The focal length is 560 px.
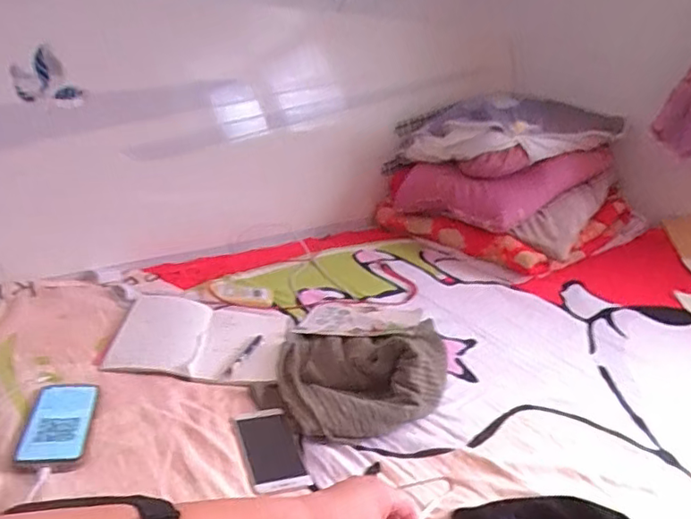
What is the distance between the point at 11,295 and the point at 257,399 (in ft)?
1.588

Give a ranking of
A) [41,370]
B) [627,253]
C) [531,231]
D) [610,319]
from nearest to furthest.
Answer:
[41,370] < [610,319] < [531,231] < [627,253]

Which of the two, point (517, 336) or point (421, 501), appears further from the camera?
point (517, 336)

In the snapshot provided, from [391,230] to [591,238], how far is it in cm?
51.8

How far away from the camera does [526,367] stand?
961mm

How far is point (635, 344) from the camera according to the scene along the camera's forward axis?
3.532ft

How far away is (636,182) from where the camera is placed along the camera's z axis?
1.575m

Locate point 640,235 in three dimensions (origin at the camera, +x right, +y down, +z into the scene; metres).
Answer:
(0.806, -0.065, 1.565)

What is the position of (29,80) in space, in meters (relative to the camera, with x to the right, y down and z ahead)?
(-0.558, -0.316, 0.956)

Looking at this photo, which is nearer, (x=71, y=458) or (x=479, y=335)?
(x=71, y=458)

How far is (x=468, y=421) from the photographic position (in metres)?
0.808

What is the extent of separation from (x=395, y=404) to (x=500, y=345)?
32.7 centimetres

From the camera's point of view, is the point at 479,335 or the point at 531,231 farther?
the point at 531,231

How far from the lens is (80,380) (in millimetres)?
781

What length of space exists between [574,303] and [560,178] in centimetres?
37.6

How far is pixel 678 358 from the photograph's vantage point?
1.038 m

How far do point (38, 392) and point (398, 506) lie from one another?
0.528 meters

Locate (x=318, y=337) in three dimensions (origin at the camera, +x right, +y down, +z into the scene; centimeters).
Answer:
(-4.6, 13.3, 94.7)

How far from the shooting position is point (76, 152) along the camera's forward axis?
3.450ft

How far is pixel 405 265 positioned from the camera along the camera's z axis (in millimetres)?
1319

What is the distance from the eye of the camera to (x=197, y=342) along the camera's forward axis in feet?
2.905

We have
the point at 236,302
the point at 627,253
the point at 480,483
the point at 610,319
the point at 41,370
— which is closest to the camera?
the point at 480,483

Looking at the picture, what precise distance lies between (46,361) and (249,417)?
31.4cm
